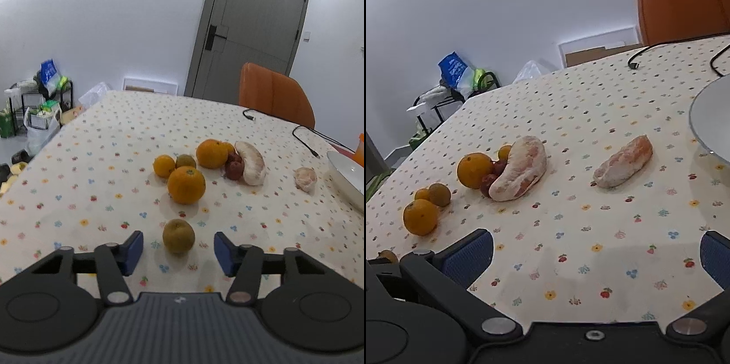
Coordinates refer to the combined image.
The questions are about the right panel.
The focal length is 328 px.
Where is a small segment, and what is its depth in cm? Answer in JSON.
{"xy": [623, 161], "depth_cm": 27.6}
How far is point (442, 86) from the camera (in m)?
1.92
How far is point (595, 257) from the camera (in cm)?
22.0
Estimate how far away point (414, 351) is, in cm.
4.3
